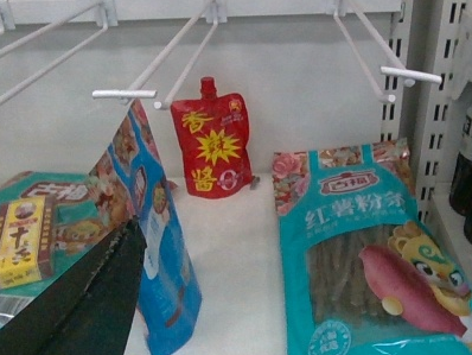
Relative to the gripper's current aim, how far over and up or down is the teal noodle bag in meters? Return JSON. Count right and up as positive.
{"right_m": 0.087, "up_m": -0.297}

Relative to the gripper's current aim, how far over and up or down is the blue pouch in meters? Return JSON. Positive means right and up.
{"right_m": -0.129, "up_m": -0.245}

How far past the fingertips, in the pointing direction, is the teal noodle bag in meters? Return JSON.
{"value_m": 0.264}

